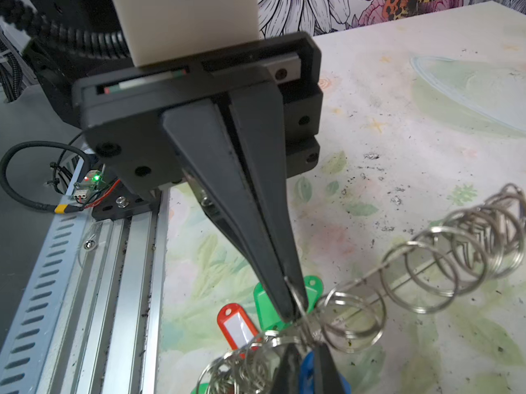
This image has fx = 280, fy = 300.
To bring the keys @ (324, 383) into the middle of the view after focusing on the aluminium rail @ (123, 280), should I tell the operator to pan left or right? right
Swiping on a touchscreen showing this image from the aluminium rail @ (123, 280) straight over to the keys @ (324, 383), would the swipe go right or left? right
